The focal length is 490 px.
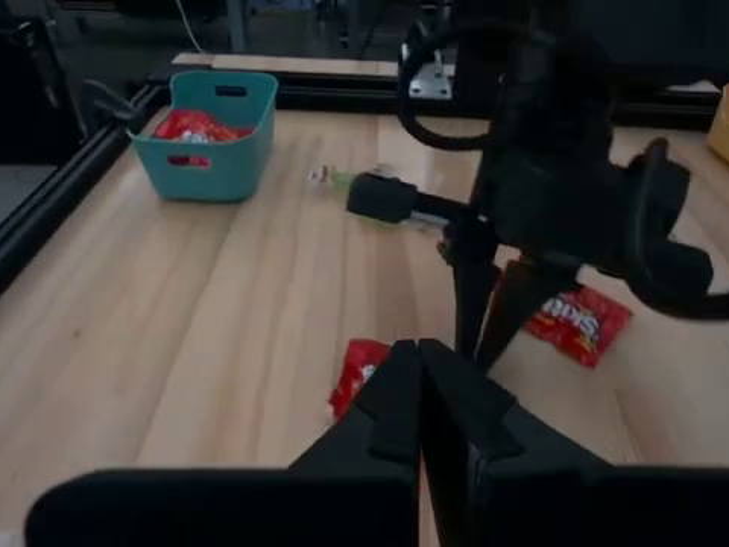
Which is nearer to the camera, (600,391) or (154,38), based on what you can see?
(600,391)

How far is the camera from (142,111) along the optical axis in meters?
0.507

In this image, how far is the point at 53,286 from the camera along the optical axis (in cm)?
33.0

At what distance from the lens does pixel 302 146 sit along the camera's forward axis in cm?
49.5

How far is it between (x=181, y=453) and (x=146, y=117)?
39.7cm

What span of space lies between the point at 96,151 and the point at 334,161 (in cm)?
21.5

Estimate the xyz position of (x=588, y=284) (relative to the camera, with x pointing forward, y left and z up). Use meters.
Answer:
(0.351, -0.161, -0.008)

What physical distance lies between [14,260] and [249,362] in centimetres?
18.9

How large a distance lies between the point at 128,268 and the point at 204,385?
12.5 centimetres

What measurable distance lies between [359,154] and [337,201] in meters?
0.087

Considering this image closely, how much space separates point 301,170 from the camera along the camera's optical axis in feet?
1.503

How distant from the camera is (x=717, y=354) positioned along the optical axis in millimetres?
305

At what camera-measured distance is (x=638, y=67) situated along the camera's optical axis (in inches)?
6.67

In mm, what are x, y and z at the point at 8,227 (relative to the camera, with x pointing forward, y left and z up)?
(348, 254, 33)

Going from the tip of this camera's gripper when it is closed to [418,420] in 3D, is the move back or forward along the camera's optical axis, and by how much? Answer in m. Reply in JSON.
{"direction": "back", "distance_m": 0.039}

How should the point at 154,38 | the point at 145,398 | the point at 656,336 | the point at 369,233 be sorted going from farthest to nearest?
the point at 154,38 > the point at 369,233 > the point at 656,336 > the point at 145,398

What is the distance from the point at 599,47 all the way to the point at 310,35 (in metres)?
3.168

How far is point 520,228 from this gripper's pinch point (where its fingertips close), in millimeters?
121

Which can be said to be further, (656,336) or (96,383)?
(656,336)

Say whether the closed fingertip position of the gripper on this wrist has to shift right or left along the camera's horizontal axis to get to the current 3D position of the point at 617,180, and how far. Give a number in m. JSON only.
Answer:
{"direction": "right", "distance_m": 0.094}

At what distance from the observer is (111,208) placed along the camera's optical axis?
40.1 centimetres

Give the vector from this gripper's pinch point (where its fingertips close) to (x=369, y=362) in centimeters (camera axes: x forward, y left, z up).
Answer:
(16.8, 0.7, -3.0)

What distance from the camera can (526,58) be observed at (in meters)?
0.216

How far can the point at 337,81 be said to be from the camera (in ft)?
1.928

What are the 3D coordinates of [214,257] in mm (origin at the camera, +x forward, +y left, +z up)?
(358, 109, 12)

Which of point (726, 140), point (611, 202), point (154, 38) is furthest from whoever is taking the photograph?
point (154, 38)

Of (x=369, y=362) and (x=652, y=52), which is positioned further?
(x=369, y=362)
